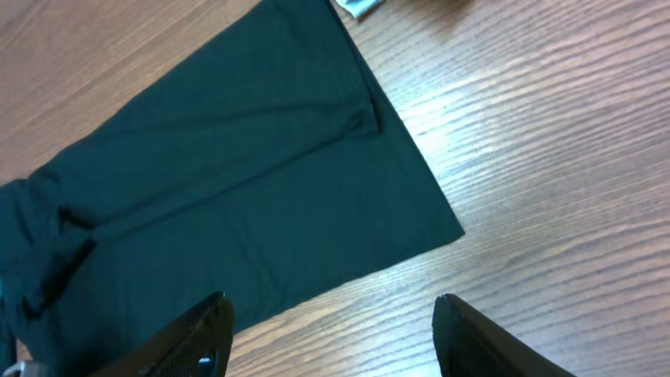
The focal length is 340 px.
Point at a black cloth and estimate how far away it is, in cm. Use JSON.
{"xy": [247, 189], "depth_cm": 38.2}
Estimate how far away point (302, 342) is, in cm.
36.1
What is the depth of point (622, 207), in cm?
27.3
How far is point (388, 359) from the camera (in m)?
0.332
